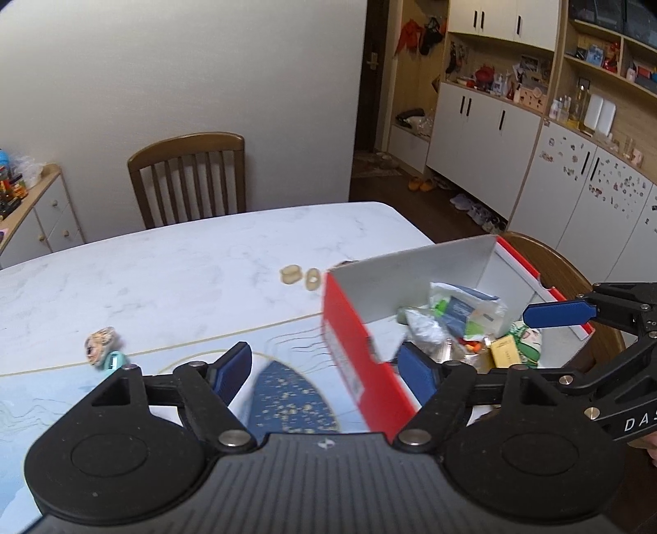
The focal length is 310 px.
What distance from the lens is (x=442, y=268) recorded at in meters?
0.403

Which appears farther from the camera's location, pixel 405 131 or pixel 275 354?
pixel 405 131

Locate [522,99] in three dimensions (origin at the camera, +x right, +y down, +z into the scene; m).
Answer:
(1.401, -1.239, 1.593)

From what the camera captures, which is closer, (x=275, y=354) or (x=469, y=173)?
(x=275, y=354)

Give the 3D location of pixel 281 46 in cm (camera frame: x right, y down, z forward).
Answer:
(-16.6, -86.8, 93.2)

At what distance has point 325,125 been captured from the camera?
123.1cm

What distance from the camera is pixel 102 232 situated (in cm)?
108.1

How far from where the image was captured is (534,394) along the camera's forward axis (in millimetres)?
72

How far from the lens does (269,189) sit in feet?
4.346

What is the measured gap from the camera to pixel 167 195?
1079mm

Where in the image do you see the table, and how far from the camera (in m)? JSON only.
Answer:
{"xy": [173, 267], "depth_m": 0.474}

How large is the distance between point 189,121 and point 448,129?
6.561 ft

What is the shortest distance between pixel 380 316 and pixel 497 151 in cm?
200.2

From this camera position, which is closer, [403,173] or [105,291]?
[105,291]

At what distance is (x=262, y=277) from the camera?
471 millimetres

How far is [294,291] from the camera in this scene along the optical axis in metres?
0.452

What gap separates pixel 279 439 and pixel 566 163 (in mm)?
2028

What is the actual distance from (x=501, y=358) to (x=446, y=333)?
0.259ft
